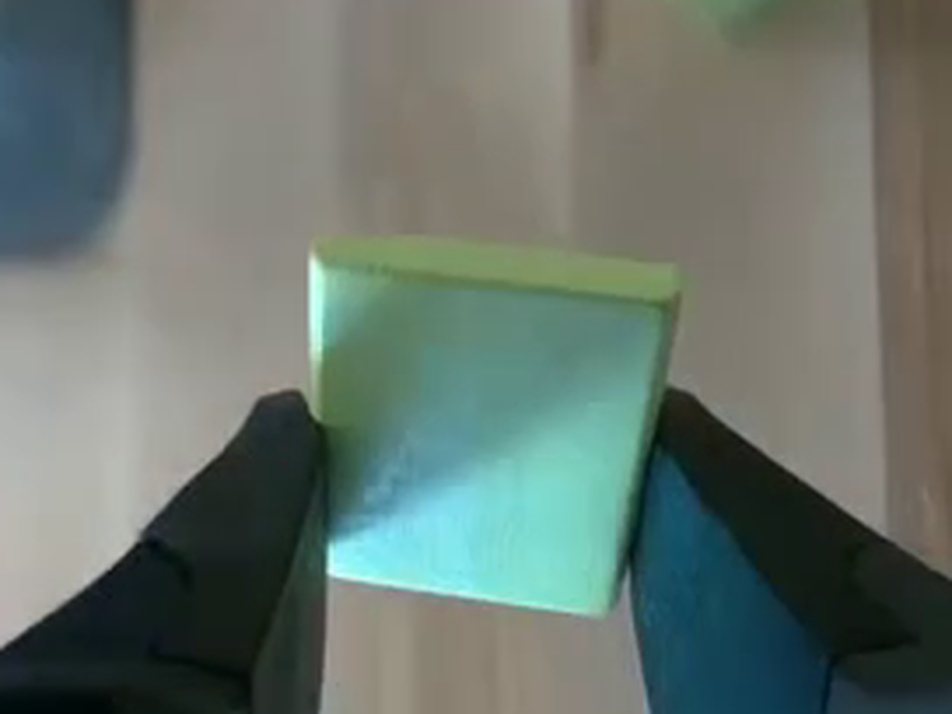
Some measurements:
<question>How much jaw opening does the light green cube require (inches)? A rough figure will do. Reply in plain English.</question>
<answer>Approximately 1 inch.</answer>
<question>Let me know the depth of the light green cube. Use inches. A rough figure will do. Reply in plain English.</question>
<answer>About 4 inches from the camera.</answer>
